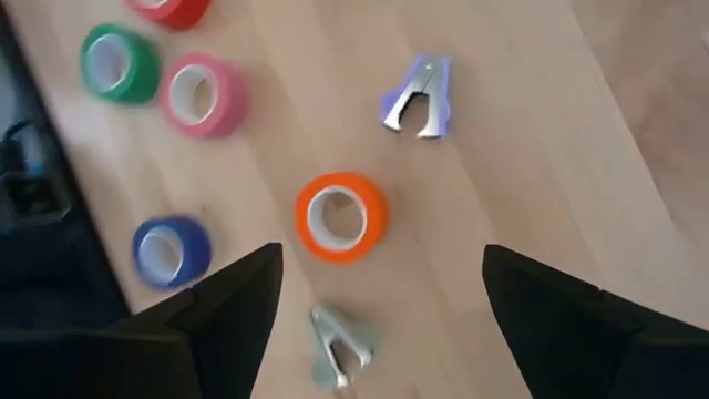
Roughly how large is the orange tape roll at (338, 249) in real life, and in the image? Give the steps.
Real size ≈ 6.2 cm
Opposite edges: (296, 217), (387, 217)
Apparent size = 387 − 296 = 91 px
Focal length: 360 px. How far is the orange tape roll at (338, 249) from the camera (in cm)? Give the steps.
Distance from the camera = focal length × real size ÷ apparent size = 360 × 6.2 ÷ 91 = 24.5 cm
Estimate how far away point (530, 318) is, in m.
0.083
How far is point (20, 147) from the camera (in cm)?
33.4
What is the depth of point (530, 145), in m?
0.222
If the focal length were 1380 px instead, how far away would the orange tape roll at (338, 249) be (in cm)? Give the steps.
Distance from the camera = focal length × real size ÷ apparent size = 1380 × 6.2 ÷ 91 = 94.0 cm
